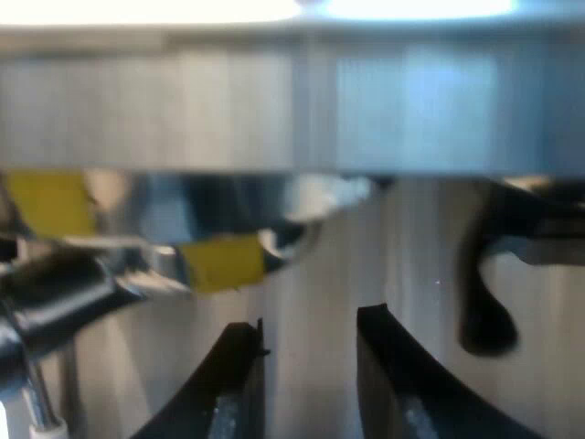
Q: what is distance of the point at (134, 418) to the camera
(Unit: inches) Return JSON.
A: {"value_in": 8.5}
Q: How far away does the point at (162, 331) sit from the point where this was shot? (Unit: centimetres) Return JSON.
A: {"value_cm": 20.3}
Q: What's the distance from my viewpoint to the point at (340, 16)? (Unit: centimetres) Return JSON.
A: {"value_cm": 5.0}
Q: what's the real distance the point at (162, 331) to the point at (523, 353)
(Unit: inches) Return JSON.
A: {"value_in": 5.0}
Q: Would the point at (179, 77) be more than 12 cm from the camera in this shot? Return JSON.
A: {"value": false}
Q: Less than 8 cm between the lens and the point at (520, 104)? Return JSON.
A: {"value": true}
